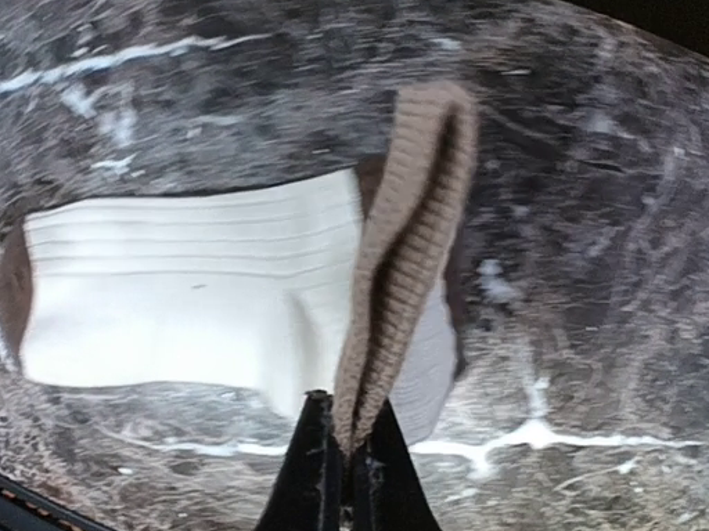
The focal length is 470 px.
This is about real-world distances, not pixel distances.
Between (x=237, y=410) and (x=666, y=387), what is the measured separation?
0.192 metres

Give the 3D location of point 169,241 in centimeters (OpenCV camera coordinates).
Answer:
(-7.3, -0.9, 17.8)

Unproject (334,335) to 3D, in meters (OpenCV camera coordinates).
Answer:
(-0.008, 0.027, 0.180)

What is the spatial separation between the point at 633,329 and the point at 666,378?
33 mm

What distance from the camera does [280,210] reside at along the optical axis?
0.576 feet

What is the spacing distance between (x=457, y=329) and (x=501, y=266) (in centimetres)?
3.0

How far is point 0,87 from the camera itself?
0.171 m

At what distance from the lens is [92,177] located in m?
0.175

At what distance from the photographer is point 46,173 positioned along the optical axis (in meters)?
0.175

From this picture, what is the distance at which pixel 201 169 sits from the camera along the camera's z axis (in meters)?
0.174

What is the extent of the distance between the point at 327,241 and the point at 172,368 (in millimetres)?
84

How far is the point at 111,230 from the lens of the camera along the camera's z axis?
0.583ft

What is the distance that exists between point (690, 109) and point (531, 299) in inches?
4.52

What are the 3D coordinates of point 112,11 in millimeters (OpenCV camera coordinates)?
(-104, -110, 167)

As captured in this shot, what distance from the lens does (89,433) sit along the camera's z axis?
189mm

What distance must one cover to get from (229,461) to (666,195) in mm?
220

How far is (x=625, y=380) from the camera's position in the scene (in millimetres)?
182

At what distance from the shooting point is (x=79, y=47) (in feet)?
0.553
